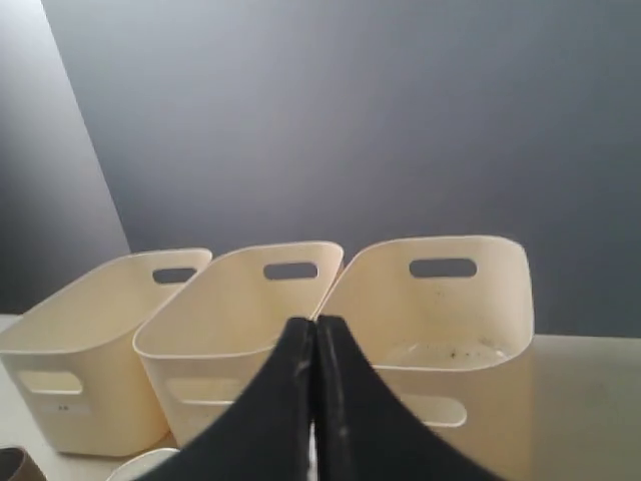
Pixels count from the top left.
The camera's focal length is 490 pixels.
The bins at [431, 301] lies at roughly 23.3 in from the camera.
Comparing the spot at pixel [52, 336] and the spot at pixel [89, 32], the smaller distance from the camera belongs to the spot at pixel [52, 336].
The depth of the spot at pixel [521, 217] exceeds that of the spot at pixel [456, 344] by 8.7 in.
Between the spot at pixel [456, 344] and the spot at pixel [89, 32], the distance is 36.7 in.
The spot at pixel [61, 393] has a depth from the camera of 19.5 in.
